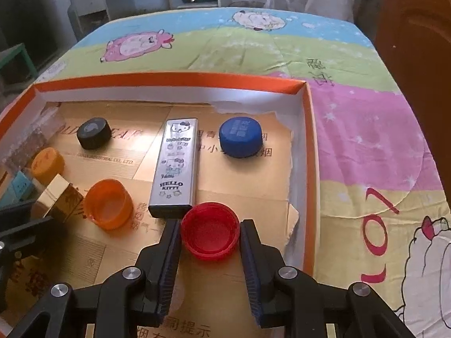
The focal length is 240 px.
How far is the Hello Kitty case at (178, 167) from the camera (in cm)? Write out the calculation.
Physical span ≈ 2.6 cm
Endpoints: (155, 166), (196, 169)
Span in the image = √((196 - 155)² + (169 - 166)²) = 41 px
Distance from the camera = focal length × physical span / span in the image = 240 × 2.6 / 41 = 15.2 cm
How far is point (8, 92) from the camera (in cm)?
154.8
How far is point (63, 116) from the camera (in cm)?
22.5
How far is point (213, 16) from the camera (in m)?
0.372
